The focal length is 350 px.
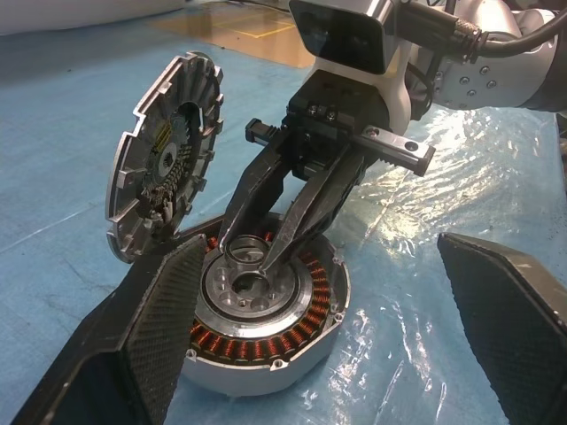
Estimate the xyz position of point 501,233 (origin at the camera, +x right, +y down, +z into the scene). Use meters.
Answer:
(0.162, 0.014, 0.257)

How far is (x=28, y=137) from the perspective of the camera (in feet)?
1.042

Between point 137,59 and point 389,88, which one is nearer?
point 389,88

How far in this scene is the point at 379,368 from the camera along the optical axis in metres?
0.168

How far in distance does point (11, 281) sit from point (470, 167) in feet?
1.211

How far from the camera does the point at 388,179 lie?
30.1 centimetres

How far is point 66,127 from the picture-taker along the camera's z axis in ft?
1.103

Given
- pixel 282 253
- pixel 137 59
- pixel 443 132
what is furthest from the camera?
pixel 137 59

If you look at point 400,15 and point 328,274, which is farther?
point 328,274

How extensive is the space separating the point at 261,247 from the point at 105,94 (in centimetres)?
35.3

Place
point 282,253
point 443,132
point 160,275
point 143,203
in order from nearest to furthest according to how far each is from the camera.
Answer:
point 160,275 < point 143,203 < point 282,253 < point 443,132

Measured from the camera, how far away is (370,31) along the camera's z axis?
5.10 inches

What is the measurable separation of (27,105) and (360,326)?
1.347 ft

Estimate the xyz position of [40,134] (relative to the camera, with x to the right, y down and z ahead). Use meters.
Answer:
(-0.233, -0.077, 0.323)

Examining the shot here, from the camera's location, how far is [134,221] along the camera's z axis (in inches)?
4.81

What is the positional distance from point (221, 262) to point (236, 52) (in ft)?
1.647

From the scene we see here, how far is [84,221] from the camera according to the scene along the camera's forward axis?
23.1 centimetres

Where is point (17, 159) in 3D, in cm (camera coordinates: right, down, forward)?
(-22.8, -4.7, 28.8)

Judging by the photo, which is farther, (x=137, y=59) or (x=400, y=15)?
(x=137, y=59)

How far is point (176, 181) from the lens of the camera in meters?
0.159

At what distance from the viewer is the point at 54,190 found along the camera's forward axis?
0.845ft

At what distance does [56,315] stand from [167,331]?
0.140 m

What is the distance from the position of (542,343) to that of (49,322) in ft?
0.667
